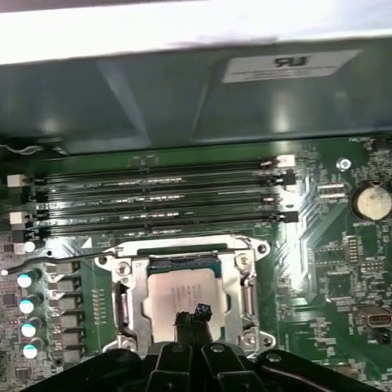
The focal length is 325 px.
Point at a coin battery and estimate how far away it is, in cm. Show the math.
Pixel: (370, 199)
Edges: (356, 187), (385, 217)
Size in the image = sqrt((385 - 356)^2 + (217 - 187)^2) = 42 px
Physical size ≈ 2.3 cm
Depth = focal length * physical size / size in the image = 325 * 2.3 / 42 = 17.8 cm
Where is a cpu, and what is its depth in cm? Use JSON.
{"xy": [171, 296], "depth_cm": 18.6}
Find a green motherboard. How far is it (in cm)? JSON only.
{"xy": [336, 261], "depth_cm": 19.5}
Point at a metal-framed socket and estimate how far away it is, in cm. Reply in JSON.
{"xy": [124, 304], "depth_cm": 19.0}
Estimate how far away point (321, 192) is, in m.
0.194
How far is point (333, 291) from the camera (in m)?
0.195
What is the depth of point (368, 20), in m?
0.066
